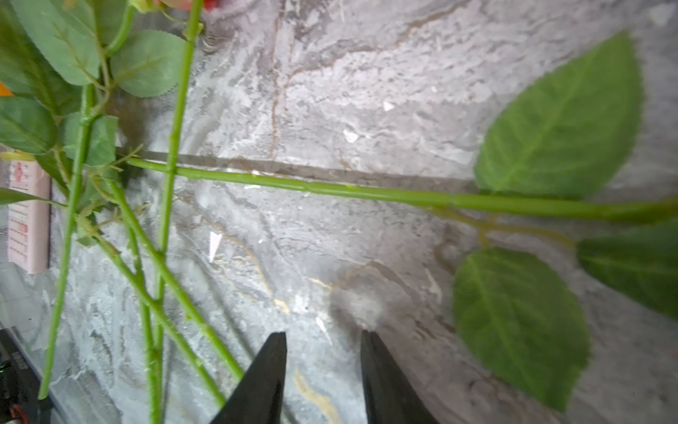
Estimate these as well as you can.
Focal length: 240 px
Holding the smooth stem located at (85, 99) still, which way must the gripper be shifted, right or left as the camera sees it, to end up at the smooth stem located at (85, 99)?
Left.
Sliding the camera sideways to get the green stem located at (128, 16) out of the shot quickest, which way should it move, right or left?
Right.
